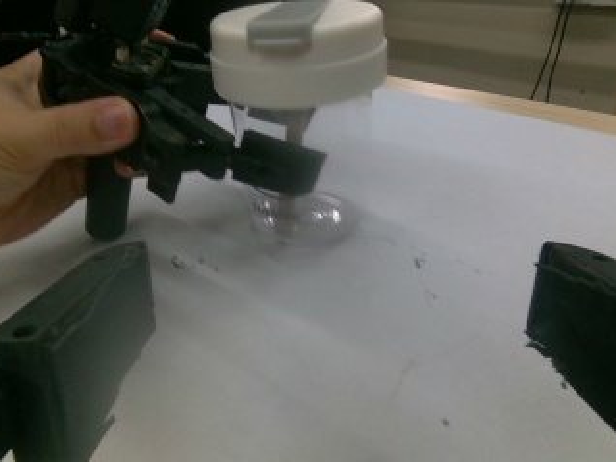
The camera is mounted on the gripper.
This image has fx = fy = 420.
What distance separates pixel (x=590, y=37) from the camera? I need it in m. Answer in JSON. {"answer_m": 1.186}
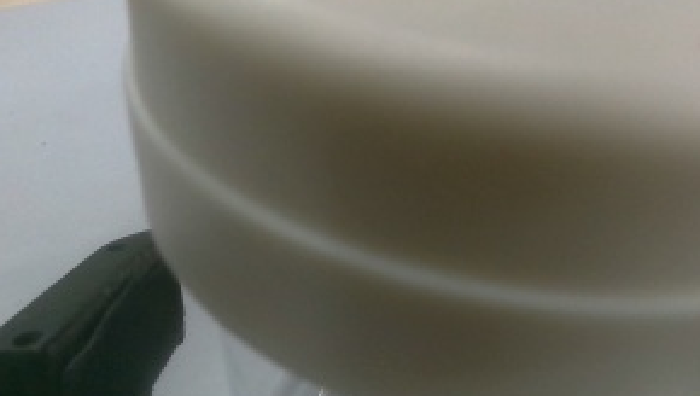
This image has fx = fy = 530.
What distance separates pixel (x=30, y=274) from the camera? I need it in m. Answer in JSON. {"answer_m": 0.167}
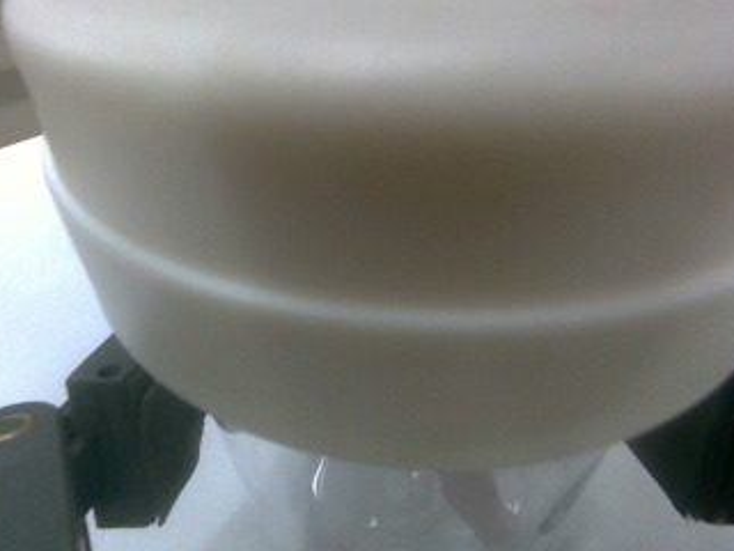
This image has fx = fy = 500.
What distance separates pixel (x=120, y=503) from the camera? I need it in m. Answer in JSON. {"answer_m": 0.073}
